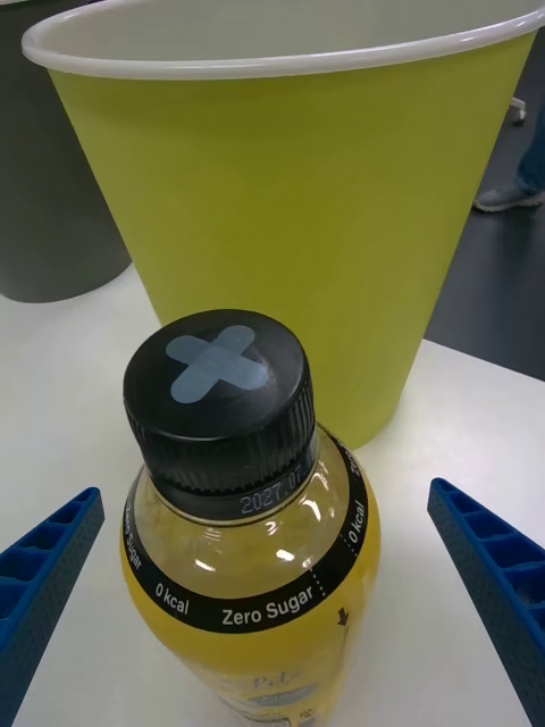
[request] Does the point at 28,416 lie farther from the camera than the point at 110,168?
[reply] Yes
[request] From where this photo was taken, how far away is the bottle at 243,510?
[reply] It's roughly 75mm from the lens.
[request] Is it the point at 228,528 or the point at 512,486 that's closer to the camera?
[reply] The point at 228,528 is closer.
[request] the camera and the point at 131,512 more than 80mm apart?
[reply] Yes
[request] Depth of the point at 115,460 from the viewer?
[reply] It's about 305mm away.
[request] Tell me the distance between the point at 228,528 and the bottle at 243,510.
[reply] Around 8mm.
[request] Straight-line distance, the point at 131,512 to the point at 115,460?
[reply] roughly 224mm
